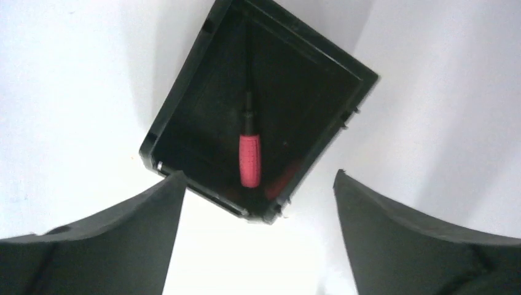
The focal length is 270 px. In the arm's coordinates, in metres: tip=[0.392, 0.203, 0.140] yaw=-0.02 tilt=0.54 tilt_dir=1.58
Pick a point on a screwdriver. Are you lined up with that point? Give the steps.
Screwdriver: pixel (249, 160)
Spot straight below the gripper: (262, 123)
Offset right in the image ≈ -0.012 m
Offset up in the image ≈ -0.032 m
Image right, in the arm's axes = (cos(yaw), sin(yaw)) = (cos(-0.02), sin(-0.02)) = (1.000, -0.020)
Image up, in the arm's axes = (-sin(yaw), cos(yaw)) = (0.020, 1.000)
Move = offset right × image right + offset up × image up = -0.012 × (1.000, -0.020) + (-0.032) × (0.020, 1.000) = (-0.013, -0.032) m
New position = tip + move = (0.392, 0.203) + (-0.013, -0.032) = (0.379, 0.171) m
Length of the move = √((-0.013)² + (-0.032)²) = 0.035 m
Lined up (within 0.02 m)? 0.035 ≥ 0.02, so no
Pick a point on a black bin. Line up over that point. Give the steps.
Black bin: pixel (173, 103)
Spot straight below the gripper: (262, 123)
Offset right in the image ≈ -0.063 m
Offset up in the image ≈ 0.033 m
Image right, in the arm's axes = (cos(yaw), sin(yaw)) = (cos(-0.02), sin(-0.02)) = (1.000, -0.020)
Image up, in the arm's axes = (-sin(yaw), cos(yaw)) = (0.020, 1.000)
Move = offset right × image right + offset up × image up = -0.063 × (1.000, -0.020) + 0.033 × (0.020, 1.000) = (-0.062, 0.034) m
New position = tip + move = (0.392, 0.203) + (-0.062, 0.034) = (0.330, 0.237) m
Length of the move = √((-0.062)² + 0.034²) = 0.071 m
Already lined up (within 0.02 m)? 0.071 ≥ 0.02, so no
